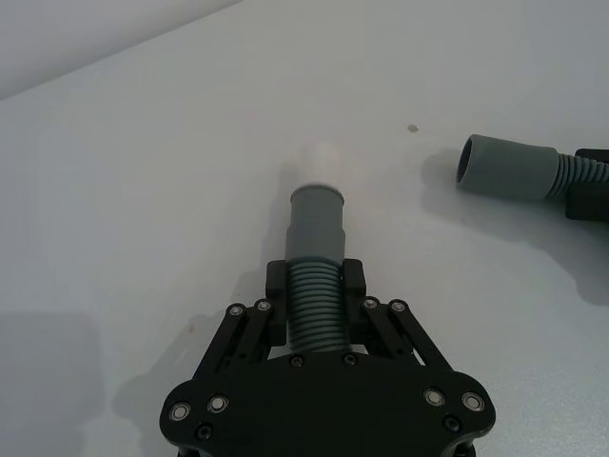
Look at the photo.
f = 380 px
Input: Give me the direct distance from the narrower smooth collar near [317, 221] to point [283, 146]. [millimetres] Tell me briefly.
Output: Straight line: 64 mm.
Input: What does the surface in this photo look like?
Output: A plain, whitish surface
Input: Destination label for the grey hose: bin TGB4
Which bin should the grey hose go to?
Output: Bin TGB4
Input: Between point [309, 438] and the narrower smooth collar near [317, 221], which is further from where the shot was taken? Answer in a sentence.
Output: The narrower smooth collar near [317, 221] is further away.
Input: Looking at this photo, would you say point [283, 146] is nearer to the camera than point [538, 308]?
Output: no
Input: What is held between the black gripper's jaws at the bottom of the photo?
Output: A grey ribbed hose with a smooth end
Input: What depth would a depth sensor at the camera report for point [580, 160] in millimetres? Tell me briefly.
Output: Depth: 159 mm.
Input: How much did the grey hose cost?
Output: The photo can't tell us that
